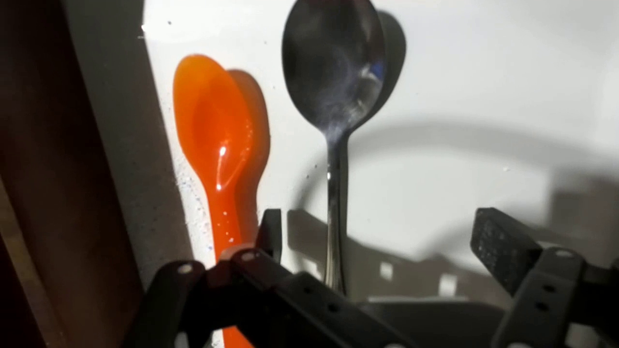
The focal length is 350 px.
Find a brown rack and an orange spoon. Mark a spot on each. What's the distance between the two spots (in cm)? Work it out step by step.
Brown rack: at (72, 193), depth ≈ 14.5 cm
Orange spoon: at (208, 121), depth ≈ 15.0 cm
Gap in the image plane ≈ 6.2 cm
Depth gap = 15.0 - 14.5 = 0.5 cm
Straight-line distance = √(gap in the image plane² + depth gap²) = √(6.2² + 0.5²) = 6.2 cm
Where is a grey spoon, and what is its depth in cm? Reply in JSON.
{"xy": [333, 63], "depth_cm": 14.0}
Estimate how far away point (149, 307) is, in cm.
9.1
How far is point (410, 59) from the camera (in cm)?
14.3
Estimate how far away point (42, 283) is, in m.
0.133
